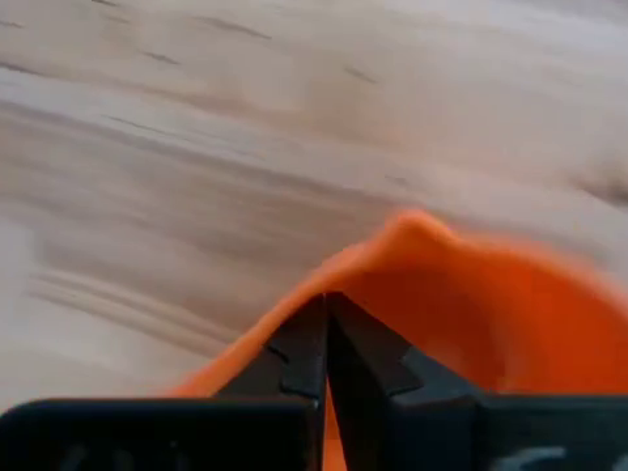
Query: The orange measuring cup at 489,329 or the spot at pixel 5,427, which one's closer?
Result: spot at pixel 5,427
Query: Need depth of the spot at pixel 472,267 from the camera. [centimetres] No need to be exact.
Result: 12
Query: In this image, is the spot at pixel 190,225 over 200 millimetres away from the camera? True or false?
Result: false
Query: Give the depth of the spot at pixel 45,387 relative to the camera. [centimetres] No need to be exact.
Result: 14
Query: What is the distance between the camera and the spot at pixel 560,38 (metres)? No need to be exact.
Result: 0.12
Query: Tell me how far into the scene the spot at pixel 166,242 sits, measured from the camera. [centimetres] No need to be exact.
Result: 13
